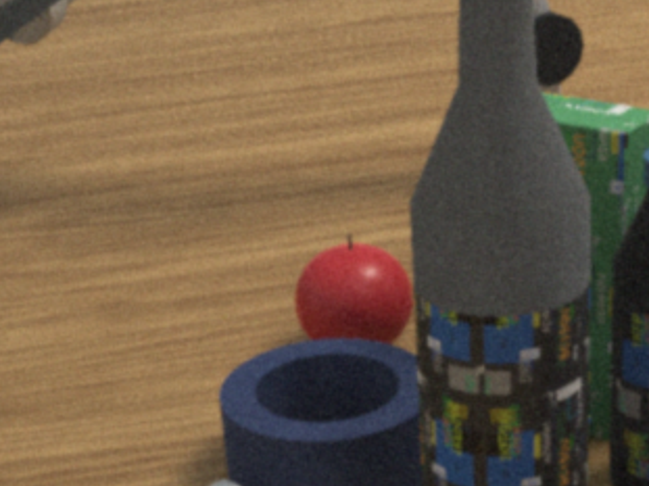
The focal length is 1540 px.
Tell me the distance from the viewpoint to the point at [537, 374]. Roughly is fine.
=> About 64 centimeters
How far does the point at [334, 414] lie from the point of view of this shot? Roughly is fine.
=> About 85 centimeters
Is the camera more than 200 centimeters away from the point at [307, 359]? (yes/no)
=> No
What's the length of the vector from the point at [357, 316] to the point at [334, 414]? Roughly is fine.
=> About 7 centimeters
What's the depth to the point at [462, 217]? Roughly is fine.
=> About 62 centimeters
